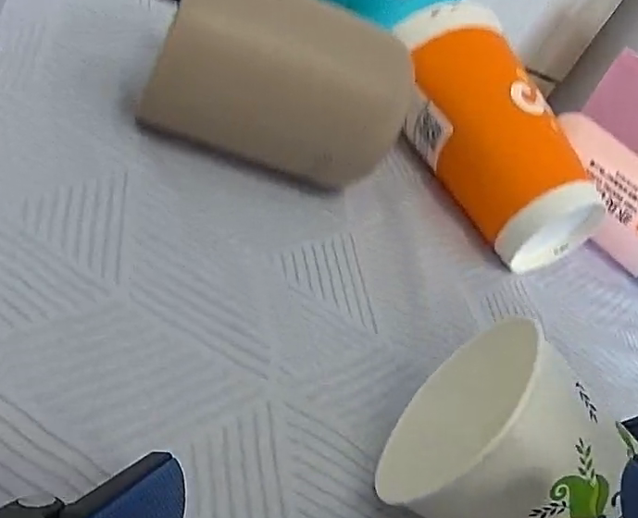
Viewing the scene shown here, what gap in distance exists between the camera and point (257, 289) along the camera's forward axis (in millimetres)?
249

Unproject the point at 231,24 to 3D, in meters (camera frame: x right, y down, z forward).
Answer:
(-0.034, -0.088, 0.247)

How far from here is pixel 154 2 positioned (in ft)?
1.201

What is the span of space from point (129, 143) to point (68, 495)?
0.504ft

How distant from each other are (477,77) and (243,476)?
23.1 centimetres

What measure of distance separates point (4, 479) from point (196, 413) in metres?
0.063

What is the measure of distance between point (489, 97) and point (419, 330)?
0.423 feet

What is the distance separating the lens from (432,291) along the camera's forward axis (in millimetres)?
296

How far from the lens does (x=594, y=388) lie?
0.994 feet

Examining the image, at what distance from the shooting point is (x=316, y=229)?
0.290 metres

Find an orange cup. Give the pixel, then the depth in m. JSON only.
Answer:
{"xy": [496, 133], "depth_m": 0.322}

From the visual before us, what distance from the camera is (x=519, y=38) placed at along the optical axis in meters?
1.163

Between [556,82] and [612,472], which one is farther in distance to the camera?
[556,82]

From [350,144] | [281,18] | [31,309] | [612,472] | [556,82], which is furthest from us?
[556,82]

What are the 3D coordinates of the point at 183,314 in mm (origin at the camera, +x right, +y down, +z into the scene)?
(-45, 18, 225)

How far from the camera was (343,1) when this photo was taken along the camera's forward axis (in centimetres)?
82.3

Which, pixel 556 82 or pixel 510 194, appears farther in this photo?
pixel 556 82

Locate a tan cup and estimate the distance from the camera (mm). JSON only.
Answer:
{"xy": [278, 88], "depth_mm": 261}

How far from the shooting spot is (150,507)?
0.397ft
